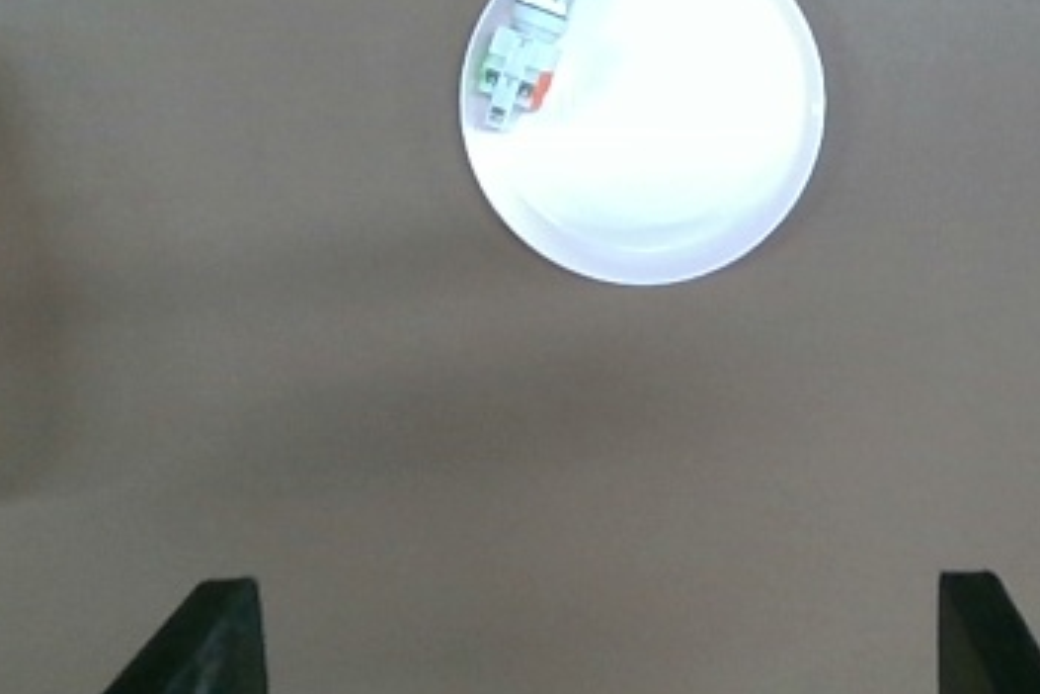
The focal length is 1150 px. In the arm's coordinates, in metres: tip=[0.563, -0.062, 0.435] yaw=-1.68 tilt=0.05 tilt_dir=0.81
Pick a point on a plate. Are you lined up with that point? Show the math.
Plate: at (665, 152)
Where the gripper would land: (681, 222)
Offset right in the image ≈ -0.008 m
Offset up in the image ≈ 0.036 m
Image right, in the arm's axes = (cos(yaw), sin(yaw)) = (cos(-1.68), sin(-1.68)) = (-0.109, -0.994)
Image up, in the arm's axes = (-sin(yaw), cos(yaw)) = (0.994, -0.109)
Move = offset right · image right + offset up · image up = -0.008 · (-0.109, -0.994) + 0.036 · (0.994, -0.109) = (0.037, 0.004) m
Target = tip + move = (0.563, -0.062) + (0.037, 0.004) = (0.600, -0.058) m
Distance to move = √(0.037² + 0.004²) = 0.037 m
Lined up (within 0.02 m)? 0.037 ≥ 0.02, so no
